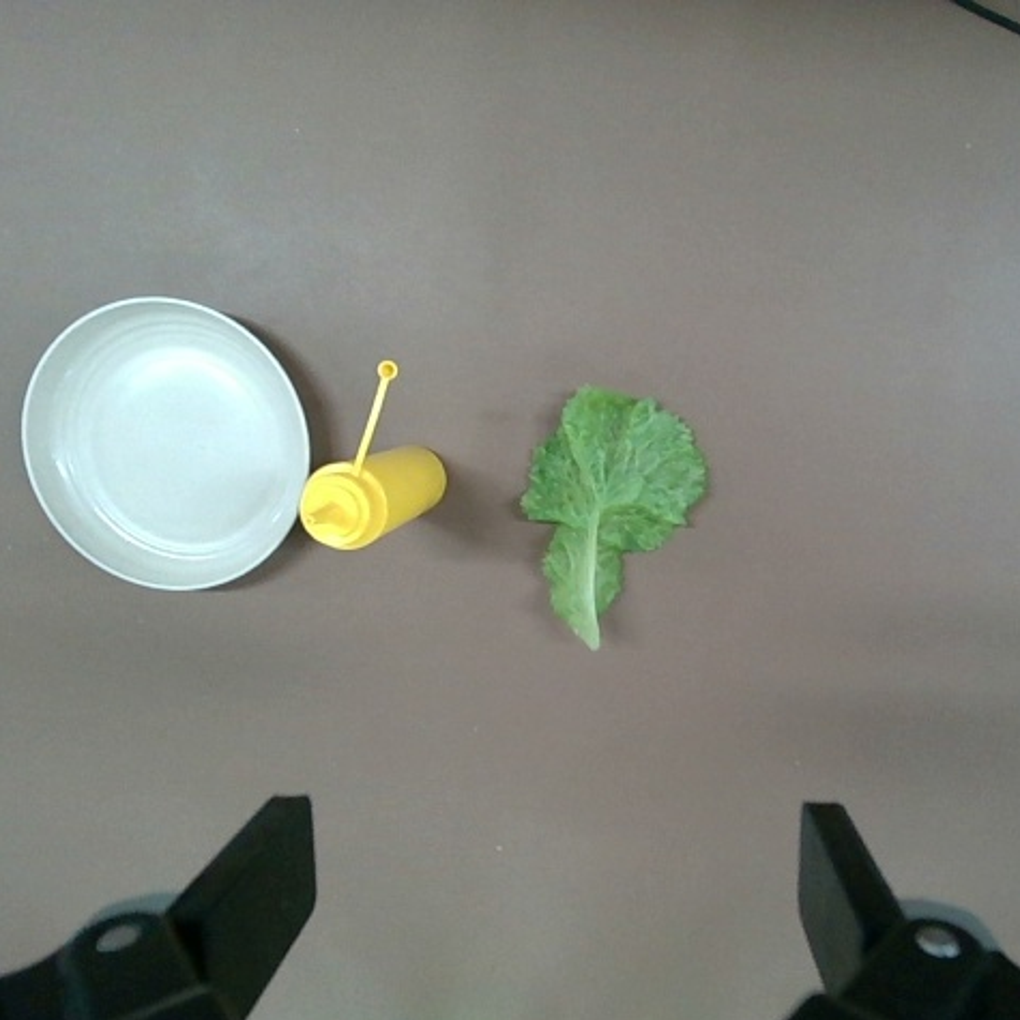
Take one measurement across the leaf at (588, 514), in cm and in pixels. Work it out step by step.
Physical span: about 14.0 cm
Opposite edges: (546, 576), (663, 409)
Span in pixels = sqrt((663 - 546)^2 + (576 - 409)^2) = 204 px
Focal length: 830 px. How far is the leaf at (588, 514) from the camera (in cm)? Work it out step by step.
Distance from the camera = focal length * physical span / span in pixels = 830 * 14.0 / 204 = 57.0 cm
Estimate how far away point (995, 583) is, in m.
0.59
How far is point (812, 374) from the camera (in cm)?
56.8
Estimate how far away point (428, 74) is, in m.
0.54
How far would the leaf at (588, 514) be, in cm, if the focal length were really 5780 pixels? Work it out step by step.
Distance from the camera = focal length * physical span / span in pixels = 5780 * 14.0 / 204 = 396.7 cm
